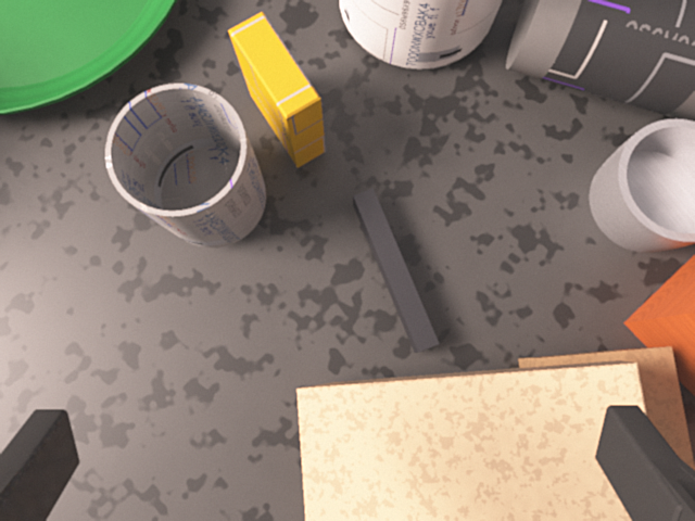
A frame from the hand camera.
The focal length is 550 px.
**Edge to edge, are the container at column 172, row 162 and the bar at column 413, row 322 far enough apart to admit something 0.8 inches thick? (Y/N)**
Y

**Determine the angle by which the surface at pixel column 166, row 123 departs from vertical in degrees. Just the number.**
1

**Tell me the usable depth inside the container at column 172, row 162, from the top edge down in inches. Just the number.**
2.0

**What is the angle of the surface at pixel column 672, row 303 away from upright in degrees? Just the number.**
0

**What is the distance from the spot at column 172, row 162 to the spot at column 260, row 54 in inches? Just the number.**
2.6

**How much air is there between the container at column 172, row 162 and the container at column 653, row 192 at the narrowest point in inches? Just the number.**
5.6

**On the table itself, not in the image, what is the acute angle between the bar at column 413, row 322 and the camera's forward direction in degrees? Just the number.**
23

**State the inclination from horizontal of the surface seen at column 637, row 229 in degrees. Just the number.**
89

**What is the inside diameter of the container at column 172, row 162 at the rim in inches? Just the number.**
1.8

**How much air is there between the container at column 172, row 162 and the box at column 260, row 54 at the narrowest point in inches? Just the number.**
0.6

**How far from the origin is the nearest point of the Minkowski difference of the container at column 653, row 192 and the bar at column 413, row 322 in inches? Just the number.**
3.4

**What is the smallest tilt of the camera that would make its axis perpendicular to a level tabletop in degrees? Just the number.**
11

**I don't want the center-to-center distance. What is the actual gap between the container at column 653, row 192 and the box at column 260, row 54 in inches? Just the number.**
4.7

